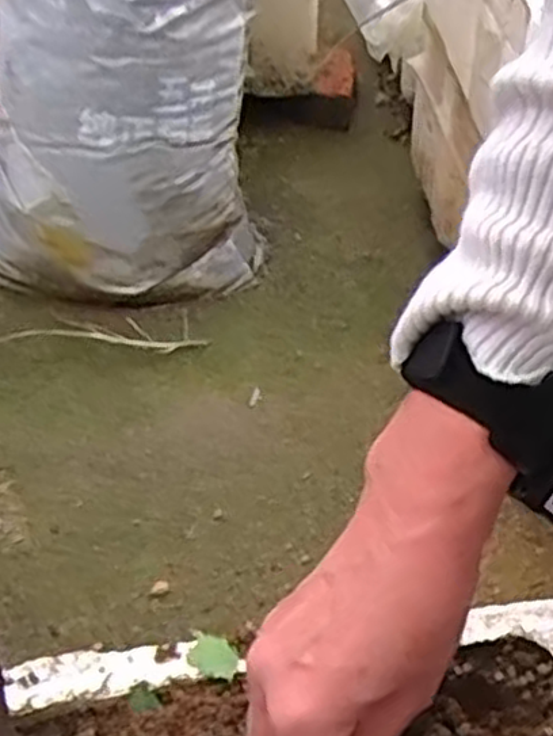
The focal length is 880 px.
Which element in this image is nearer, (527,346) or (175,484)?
(527,346)

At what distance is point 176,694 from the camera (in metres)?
0.393

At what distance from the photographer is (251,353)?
0.844 meters

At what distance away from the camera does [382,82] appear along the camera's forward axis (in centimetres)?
113.9

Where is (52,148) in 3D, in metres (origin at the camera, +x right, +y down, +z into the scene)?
(-0.183, -0.181, 0.761)

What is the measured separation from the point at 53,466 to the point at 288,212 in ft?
1.296

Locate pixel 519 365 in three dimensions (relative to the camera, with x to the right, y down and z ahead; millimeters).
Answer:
(81, -1, 288)

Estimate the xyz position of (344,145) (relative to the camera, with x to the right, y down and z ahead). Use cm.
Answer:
(8.5, -26.6, 106.9)

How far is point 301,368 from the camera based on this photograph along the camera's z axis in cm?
83.4

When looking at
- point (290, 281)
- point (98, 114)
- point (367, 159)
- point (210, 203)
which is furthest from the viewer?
point (367, 159)

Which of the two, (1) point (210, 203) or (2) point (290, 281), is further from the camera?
(2) point (290, 281)

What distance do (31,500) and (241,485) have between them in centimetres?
16.9

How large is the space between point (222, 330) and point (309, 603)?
1.825 feet

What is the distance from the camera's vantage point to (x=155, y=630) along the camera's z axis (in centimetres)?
66.0

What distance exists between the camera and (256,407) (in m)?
0.804

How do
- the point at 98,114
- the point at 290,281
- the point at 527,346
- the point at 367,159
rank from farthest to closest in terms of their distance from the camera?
the point at 367,159, the point at 290,281, the point at 98,114, the point at 527,346

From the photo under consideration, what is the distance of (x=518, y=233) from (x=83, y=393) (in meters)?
0.588

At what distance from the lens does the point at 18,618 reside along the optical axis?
66.2 centimetres

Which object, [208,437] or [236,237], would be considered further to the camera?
[236,237]

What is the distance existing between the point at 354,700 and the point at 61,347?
0.597m

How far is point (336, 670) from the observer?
0.303 metres

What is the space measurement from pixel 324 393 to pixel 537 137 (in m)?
0.535

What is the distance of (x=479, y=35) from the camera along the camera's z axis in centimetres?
66.3
